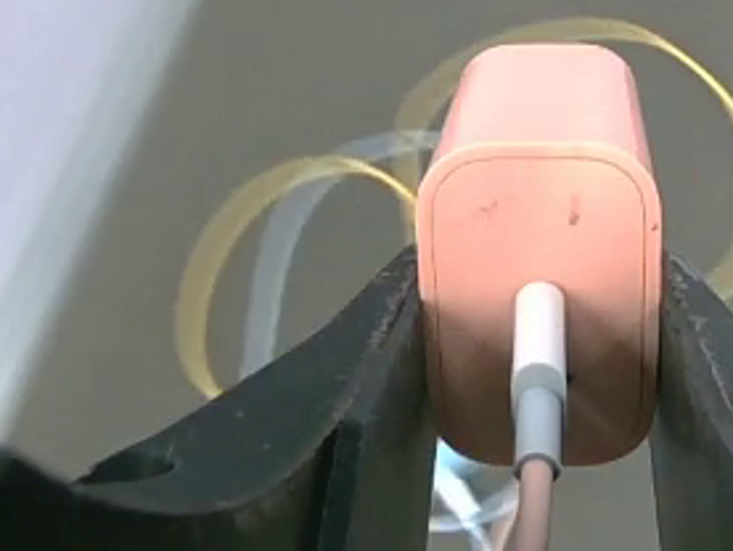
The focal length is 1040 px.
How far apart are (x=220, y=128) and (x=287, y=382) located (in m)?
0.466

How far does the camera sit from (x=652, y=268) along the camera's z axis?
12.0 centimetres

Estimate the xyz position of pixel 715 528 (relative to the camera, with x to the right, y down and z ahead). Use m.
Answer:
(0.028, 0.021, 0.084)

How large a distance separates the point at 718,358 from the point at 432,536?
37.5 centimetres

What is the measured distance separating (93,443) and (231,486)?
0.464 metres

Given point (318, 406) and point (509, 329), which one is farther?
point (509, 329)

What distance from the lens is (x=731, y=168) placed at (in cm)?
46.6

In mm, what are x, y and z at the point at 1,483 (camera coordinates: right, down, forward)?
(-13, 8, 43)

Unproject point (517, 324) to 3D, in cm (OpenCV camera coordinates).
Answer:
(1.7, 0.6, 12.0)

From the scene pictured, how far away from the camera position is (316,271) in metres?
0.512

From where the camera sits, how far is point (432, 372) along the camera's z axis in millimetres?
129

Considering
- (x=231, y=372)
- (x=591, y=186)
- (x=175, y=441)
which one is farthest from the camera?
(x=231, y=372)

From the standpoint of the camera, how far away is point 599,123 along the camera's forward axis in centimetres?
12.2

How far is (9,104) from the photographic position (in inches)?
22.62

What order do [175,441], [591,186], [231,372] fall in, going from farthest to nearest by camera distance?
[231,372] > [591,186] > [175,441]

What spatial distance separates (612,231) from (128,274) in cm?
44.7

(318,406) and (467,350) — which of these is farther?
(467,350)

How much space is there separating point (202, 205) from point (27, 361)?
11.1 cm

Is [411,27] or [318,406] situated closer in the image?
[318,406]

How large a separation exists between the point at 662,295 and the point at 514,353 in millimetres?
21

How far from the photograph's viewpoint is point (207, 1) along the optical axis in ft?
1.908

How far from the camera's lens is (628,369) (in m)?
0.125

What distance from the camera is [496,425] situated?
0.130 meters
